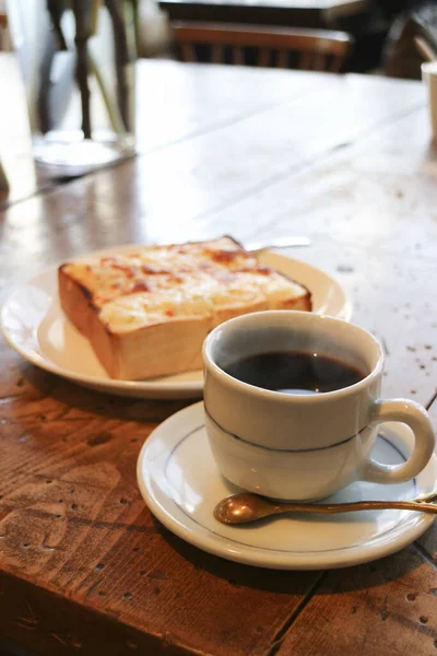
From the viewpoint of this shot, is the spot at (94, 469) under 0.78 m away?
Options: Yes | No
Yes
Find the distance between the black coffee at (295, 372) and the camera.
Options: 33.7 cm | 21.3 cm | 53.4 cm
53.4 cm
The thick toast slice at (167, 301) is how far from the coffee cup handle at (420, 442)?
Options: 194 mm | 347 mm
194 mm
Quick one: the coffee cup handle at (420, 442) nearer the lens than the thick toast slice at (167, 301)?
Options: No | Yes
Yes
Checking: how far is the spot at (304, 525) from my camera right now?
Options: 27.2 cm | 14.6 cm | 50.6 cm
50.6 cm
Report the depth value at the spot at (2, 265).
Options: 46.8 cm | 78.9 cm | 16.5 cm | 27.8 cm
78.9 cm
